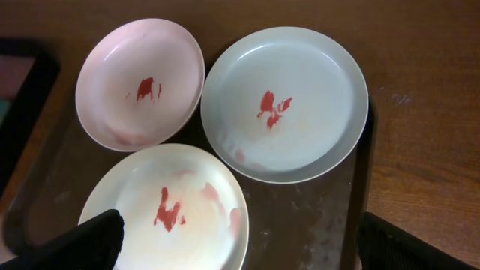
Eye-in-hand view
Query: how far forward along the approach axis is the top plate at (286, 97) relative to the finger tips
(in cm)
Result: 21.4 centimeters
Query: Sideways, where's the top plate at (286, 97) compared to the fingertips (cm)?
Result: right: 5.7 centimeters
